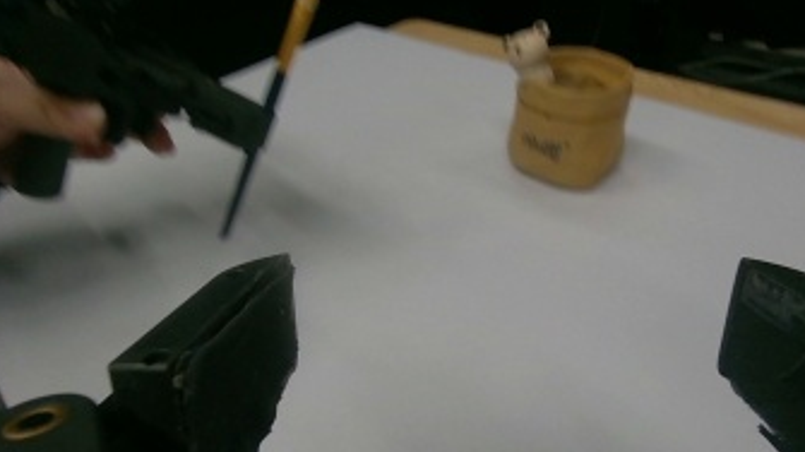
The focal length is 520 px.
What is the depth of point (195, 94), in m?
0.272
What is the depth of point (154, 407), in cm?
6.3
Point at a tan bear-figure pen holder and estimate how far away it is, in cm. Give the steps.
Location: (568, 131)
Edge pixels: (558, 182), (583, 45)
Apparent size = √((583 - 558)² + (182 - 45)²) = 139 px
Actual size ≈ 10.2 cm
Depth = focal length × actual size / apparent size = 520 × 10.2 / 139 = 38.2 cm
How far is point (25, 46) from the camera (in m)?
0.239
